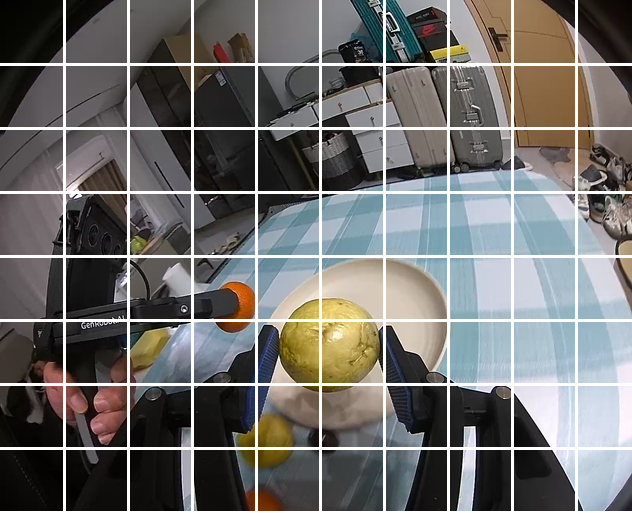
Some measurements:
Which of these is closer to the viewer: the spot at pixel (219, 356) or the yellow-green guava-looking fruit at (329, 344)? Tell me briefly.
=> The yellow-green guava-looking fruit at (329, 344) is the nearer one.
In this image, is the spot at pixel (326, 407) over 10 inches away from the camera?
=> Nope.
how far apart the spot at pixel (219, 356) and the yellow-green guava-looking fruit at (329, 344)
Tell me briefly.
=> About 10.6 inches apart.
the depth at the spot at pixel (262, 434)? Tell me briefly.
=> Estimated at 5.9 inches.
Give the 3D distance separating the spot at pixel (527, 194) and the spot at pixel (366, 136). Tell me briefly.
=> That's roughly 55.9 inches.
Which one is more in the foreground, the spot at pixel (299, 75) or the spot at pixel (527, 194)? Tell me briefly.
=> The nearer one is the spot at pixel (527, 194).
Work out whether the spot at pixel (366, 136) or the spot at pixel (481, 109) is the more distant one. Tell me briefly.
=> That's the spot at pixel (366, 136).
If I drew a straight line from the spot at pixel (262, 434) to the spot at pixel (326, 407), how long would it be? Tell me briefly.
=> Close to 2.4 inches.
